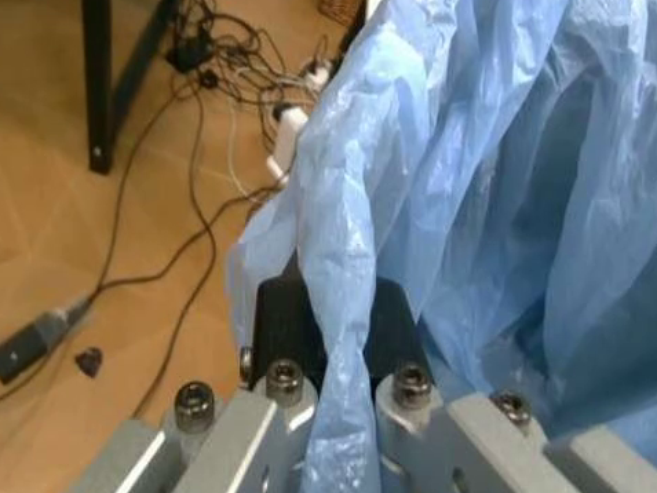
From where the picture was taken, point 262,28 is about 1.86 m away.
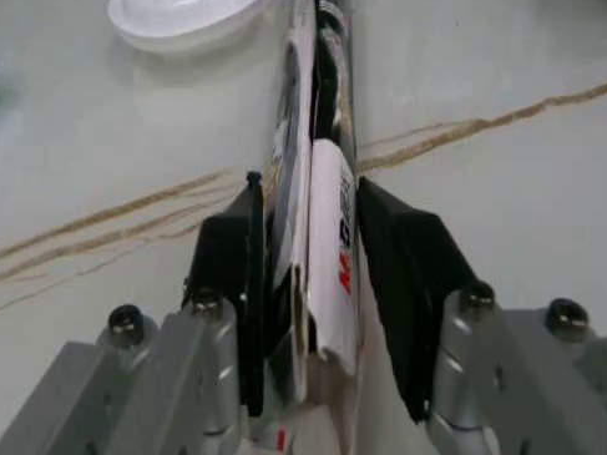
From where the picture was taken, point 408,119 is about 0.16 m away.
